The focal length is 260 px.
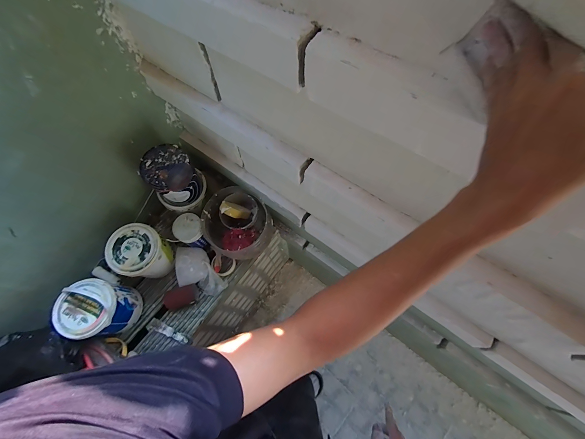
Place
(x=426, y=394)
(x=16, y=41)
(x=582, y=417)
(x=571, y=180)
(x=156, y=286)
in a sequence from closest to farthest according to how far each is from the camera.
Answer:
(x=571, y=180) < (x=16, y=41) < (x=582, y=417) < (x=156, y=286) < (x=426, y=394)

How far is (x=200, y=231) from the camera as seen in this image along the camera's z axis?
36.62 inches

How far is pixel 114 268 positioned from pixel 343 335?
839 mm

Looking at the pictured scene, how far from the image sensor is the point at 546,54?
0.643 feet

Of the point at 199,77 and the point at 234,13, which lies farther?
the point at 199,77

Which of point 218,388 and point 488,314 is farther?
point 488,314

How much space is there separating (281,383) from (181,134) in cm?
91.2

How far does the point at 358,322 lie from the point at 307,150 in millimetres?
416

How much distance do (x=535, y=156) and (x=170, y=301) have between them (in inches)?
41.80

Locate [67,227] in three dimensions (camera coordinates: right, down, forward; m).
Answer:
(-0.718, 0.025, 0.821)

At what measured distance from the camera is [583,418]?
0.66m

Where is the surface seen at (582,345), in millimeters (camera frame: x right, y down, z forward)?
(475, 205, 421)

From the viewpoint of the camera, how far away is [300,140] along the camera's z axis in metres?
0.59

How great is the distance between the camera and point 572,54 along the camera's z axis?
0.596ft

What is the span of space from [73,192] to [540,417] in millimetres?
1591

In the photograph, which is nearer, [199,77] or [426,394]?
[199,77]

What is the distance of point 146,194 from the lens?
38.05 inches

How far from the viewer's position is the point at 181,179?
2.585 ft

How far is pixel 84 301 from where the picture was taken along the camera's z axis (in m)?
0.79

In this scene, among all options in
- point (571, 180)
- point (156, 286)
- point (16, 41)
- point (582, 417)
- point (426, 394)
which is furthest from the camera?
point (426, 394)

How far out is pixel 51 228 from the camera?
2.587 feet

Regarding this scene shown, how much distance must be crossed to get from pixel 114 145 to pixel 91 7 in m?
0.35

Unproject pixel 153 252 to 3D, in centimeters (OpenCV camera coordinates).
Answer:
(-46.4, 11.1, 86.3)
